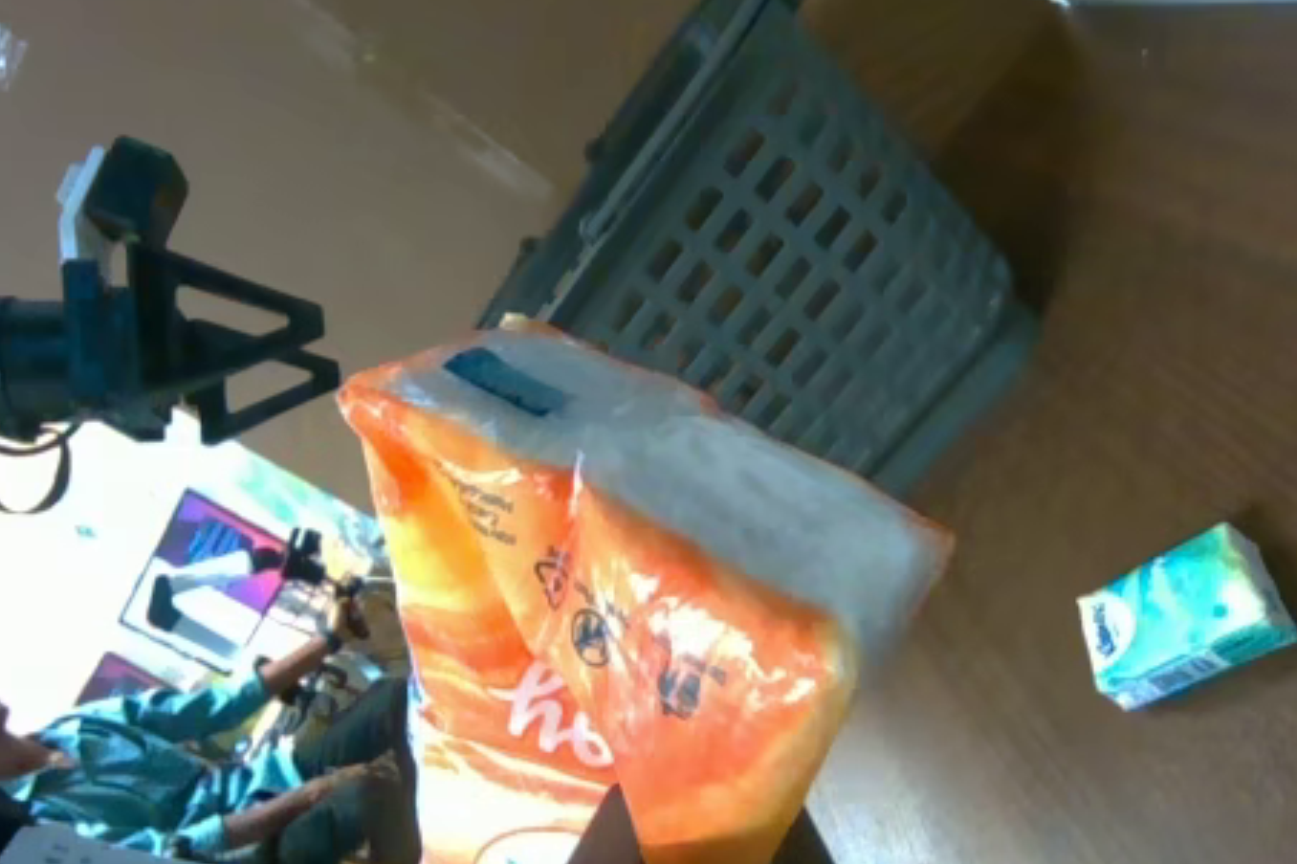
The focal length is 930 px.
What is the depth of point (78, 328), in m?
0.39
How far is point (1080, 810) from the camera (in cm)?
40.3
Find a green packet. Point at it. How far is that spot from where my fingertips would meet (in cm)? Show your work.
Where the fingertips would meet: pixel (690, 832), depth ≈ 9.5 cm
Green packet: pixel (1189, 618), depth ≈ 37.5 cm
Forward = object depth - fingertip depth = 37.5 - 9.5 = 28.0 cm
Right of the fingertips ≈ 20.1 cm
Down from the fingertips ≈ 1.7 cm
Distance = √(forward² + right² + down²) = √(28.0² + 20.1² + 1.7²) = 34.5 cm
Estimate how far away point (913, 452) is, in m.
0.64
